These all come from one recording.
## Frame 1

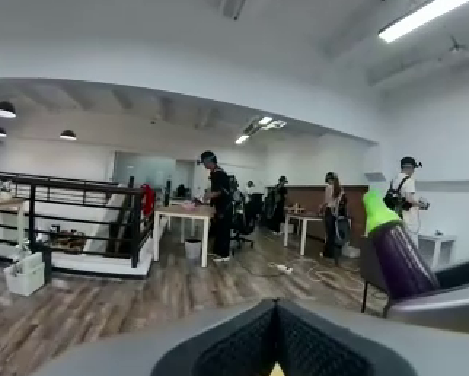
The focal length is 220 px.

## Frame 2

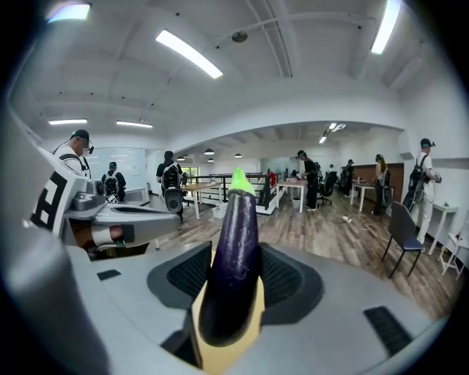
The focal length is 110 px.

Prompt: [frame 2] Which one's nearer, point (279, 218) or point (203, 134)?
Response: Point (279, 218) is the nearer one.

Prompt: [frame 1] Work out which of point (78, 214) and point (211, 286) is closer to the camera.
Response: Point (211, 286) is closest.

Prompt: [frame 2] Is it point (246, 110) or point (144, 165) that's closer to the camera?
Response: The closer one is point (246, 110).

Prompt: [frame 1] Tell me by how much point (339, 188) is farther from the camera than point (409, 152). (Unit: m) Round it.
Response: Depth difference is 1.1 meters.

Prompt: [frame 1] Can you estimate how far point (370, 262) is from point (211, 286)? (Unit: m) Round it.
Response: Somewhere around 1.7 meters.

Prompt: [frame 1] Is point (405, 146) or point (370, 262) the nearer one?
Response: Closer: point (370, 262)

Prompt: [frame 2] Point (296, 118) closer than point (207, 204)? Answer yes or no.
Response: yes

